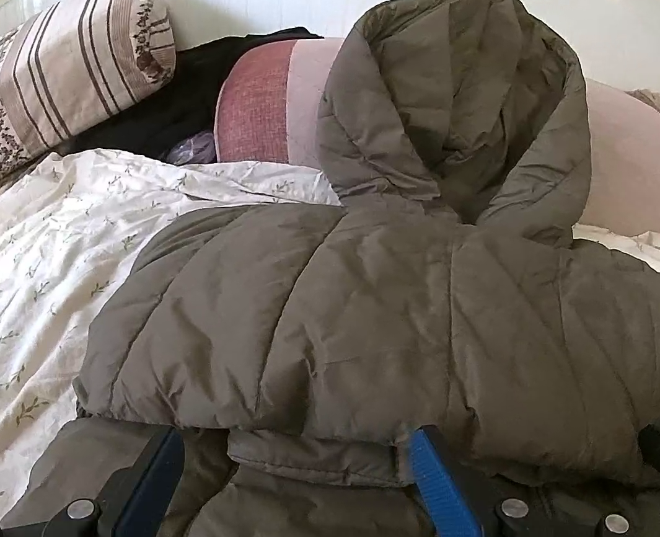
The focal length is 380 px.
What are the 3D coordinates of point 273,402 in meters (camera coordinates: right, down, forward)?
(-0.021, 0.050, 0.137)

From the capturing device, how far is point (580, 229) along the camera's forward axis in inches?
16.67

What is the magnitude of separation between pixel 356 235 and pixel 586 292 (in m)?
0.149

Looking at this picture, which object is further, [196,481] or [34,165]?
[34,165]

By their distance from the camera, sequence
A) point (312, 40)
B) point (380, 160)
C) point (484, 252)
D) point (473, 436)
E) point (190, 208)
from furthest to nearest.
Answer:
point (312, 40) → point (190, 208) → point (380, 160) → point (484, 252) → point (473, 436)

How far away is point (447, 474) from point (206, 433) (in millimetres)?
116

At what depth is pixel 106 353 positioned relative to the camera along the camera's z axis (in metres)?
0.165

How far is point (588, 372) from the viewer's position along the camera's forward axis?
0.500 ft

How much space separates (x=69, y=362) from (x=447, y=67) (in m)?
0.389

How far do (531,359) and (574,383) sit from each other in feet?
0.084

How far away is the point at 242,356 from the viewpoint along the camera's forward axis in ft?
0.490

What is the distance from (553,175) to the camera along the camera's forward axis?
1.063 ft

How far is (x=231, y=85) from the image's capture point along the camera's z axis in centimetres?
47.2

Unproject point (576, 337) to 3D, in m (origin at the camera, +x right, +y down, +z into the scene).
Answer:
(0.132, 0.031, 0.172)

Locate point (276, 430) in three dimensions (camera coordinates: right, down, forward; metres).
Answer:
(-0.021, 0.063, 0.139)

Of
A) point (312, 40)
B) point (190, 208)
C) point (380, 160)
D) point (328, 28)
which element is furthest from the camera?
point (328, 28)

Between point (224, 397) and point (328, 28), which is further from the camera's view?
point (328, 28)

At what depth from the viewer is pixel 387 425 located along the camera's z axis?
0.424ft

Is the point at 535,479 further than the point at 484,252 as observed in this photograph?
No

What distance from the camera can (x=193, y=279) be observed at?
0.196m

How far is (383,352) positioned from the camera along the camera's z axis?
5.70 inches

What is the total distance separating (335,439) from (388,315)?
5.6 centimetres

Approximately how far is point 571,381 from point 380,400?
3.65 inches
